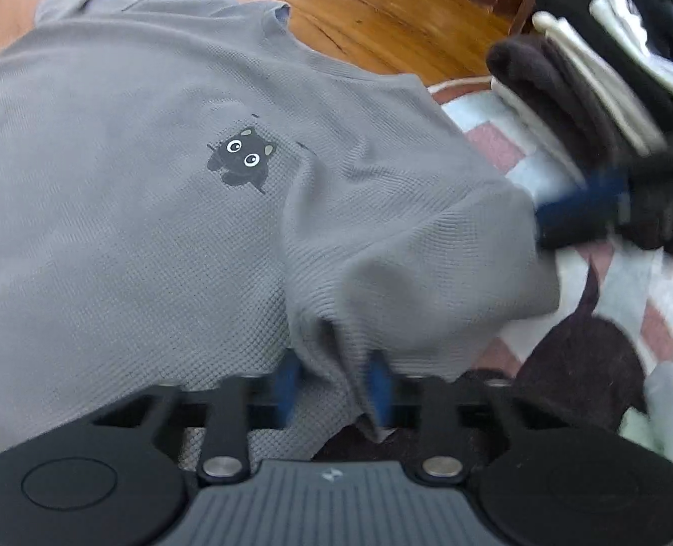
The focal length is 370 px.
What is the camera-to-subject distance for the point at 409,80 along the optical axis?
0.28m

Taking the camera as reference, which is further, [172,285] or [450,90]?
[450,90]

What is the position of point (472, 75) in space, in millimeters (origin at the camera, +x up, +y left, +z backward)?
(250, -171, -405)

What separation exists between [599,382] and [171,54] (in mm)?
424

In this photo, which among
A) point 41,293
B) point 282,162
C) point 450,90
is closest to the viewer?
point 41,293

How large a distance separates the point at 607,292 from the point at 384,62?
31.7cm

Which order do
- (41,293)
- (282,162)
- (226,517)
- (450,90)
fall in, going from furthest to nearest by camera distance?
(450,90), (282,162), (41,293), (226,517)

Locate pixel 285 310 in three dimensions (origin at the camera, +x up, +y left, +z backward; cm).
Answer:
(-1.6, 2.2, -16.3)

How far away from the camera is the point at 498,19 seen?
2.191ft

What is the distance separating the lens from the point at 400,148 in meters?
0.24

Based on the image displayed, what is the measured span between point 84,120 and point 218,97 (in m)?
0.10

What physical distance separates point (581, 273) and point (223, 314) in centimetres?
28.0

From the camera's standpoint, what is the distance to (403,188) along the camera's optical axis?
0.692 feet

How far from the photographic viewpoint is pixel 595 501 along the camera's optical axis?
4.4cm

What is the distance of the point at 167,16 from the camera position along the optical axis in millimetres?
283

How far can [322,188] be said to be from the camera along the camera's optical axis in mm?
207

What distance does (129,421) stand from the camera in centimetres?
7.6

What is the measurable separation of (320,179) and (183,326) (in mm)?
110

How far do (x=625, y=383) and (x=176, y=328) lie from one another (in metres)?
0.32

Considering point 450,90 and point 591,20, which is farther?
point 450,90

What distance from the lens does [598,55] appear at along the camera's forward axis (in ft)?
0.78

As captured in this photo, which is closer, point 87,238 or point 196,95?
point 87,238

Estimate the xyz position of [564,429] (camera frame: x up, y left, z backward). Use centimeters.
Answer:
(-3.4, -4.9, -6.5)
